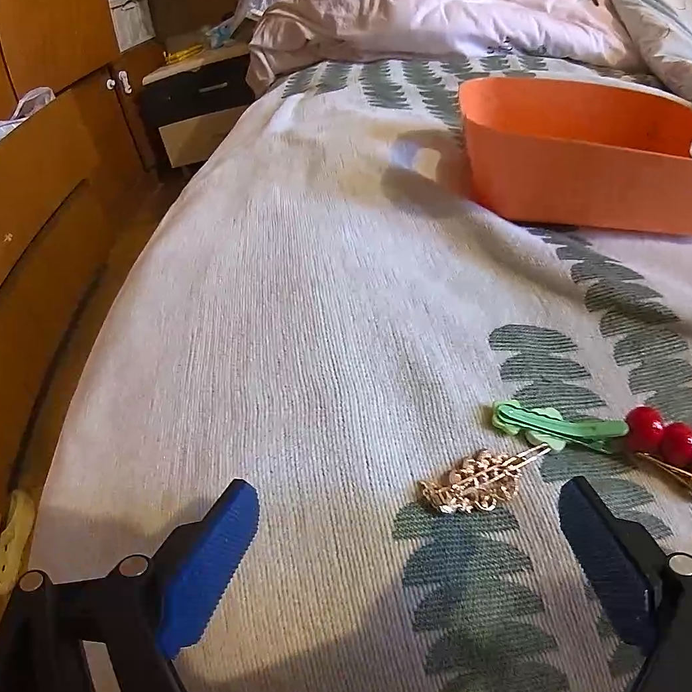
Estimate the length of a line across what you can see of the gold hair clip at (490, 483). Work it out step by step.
Physical size ≈ 2.1 cm
Endpoints: (475, 454), (501, 503)
Size in the image = √((501 − 475)² + (503 − 454)²) = 55 px
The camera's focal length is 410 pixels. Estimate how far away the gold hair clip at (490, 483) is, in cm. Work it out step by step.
Depth = focal length × physical size / size in the image = 410 × 2.1 / 55 = 15.7 cm
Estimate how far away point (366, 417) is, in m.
0.158
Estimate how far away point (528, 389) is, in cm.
17.0
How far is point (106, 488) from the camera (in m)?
0.145
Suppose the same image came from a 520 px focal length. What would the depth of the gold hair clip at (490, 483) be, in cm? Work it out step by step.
Depth = focal length × physical size / size in the image = 520 × 2.1 / 55 = 19.9 cm
